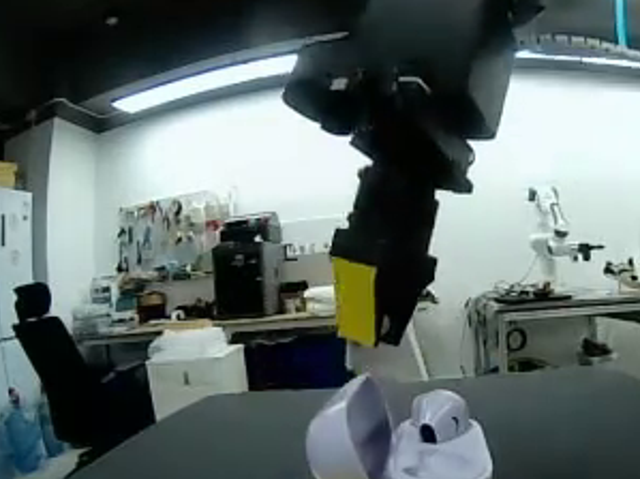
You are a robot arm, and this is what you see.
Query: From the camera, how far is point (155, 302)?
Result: Somewhere near 11.3 feet.
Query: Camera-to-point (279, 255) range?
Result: That's 9.9 feet.
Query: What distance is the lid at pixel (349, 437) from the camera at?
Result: It's 0.3 feet away.
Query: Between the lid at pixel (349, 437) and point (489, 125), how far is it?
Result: Close to 0.5 feet.
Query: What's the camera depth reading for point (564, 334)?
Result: About 8.8 feet from the camera.
